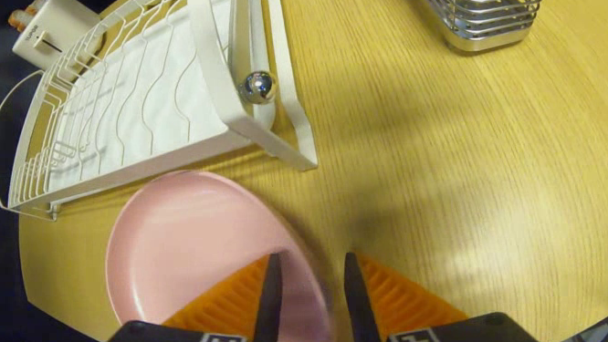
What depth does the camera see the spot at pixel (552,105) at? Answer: That's 5.4 inches.
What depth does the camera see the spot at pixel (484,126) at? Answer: About 6.1 inches from the camera.
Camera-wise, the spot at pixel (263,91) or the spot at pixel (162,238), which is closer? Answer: It's the spot at pixel (263,91).
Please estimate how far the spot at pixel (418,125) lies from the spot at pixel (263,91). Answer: About 4.0 inches apart.
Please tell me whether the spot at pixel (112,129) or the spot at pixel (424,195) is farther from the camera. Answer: My answer is the spot at pixel (112,129).
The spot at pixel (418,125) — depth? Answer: About 6.7 inches from the camera.
